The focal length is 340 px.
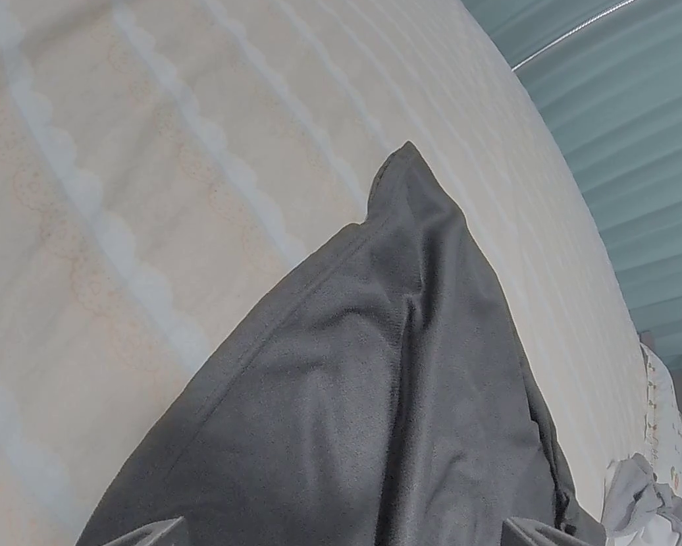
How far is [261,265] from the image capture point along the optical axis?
0.172 meters

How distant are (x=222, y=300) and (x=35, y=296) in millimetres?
79

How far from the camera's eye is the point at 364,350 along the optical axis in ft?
0.597

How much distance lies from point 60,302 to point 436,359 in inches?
7.98

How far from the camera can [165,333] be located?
13.1cm

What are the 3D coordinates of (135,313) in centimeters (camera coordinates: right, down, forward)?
(-8.4, 1.3, 12.7)

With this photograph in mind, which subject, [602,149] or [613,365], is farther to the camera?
[602,149]

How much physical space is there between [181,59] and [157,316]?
16.6 cm

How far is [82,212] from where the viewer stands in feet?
0.422

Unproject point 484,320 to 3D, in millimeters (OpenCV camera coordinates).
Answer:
(117, 35, 265)

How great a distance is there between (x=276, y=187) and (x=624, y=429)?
0.869 metres

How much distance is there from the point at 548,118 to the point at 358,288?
1558 mm

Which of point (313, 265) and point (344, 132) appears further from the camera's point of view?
point (344, 132)

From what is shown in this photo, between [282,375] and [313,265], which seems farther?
[313,265]

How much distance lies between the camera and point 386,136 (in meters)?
0.295

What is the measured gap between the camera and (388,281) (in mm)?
215

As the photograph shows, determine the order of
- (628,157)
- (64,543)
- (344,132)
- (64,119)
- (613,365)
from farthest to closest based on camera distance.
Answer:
(628,157), (613,365), (344,132), (64,119), (64,543)

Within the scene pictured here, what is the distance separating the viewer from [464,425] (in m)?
0.209

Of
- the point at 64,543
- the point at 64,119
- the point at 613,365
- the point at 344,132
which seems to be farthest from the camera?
the point at 613,365

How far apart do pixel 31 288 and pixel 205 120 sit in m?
0.127

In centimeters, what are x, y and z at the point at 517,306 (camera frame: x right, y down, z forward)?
(18.9, 2.9, 34.3)

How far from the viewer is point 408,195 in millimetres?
264

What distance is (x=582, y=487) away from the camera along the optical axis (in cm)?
34.1
